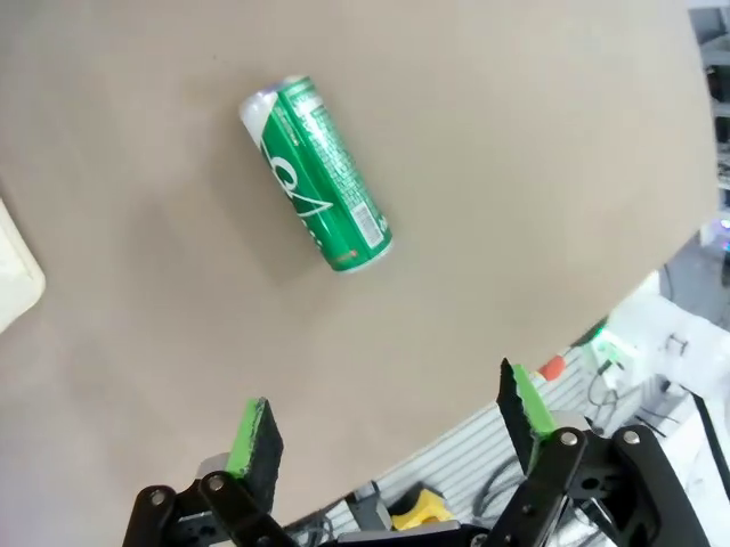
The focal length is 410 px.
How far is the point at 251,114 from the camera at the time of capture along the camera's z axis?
23.9cm

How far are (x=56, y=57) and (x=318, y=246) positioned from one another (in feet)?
0.830

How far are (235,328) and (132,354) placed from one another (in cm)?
9.1

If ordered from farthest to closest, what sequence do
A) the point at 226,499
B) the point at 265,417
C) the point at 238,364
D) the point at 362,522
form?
1. the point at 362,522
2. the point at 238,364
3. the point at 265,417
4. the point at 226,499

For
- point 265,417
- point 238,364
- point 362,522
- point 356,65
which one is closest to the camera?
point 265,417

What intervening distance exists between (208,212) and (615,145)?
42.5 cm

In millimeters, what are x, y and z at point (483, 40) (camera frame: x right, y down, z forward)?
(96, -221, 306)

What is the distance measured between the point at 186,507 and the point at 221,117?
0.842ft

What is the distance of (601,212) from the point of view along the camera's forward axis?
1.356 feet

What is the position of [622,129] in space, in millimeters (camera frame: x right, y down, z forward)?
(287, -188, 389)

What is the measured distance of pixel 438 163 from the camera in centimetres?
33.1

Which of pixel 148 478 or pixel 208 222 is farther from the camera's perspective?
pixel 148 478

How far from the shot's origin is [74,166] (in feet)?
0.769

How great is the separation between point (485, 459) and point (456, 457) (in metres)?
0.068

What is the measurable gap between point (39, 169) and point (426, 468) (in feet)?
2.151

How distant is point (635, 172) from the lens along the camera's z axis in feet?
1.365

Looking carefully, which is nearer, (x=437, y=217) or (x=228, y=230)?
(x=228, y=230)

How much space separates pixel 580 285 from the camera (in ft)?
1.427

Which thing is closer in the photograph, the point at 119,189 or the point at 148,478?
the point at 119,189

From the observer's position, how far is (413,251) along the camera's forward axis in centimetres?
34.9

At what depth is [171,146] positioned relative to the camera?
0.844 feet

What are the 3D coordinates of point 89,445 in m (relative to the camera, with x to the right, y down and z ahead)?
(-0.264, 0.142, 0.303)

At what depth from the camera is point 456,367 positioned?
407 millimetres
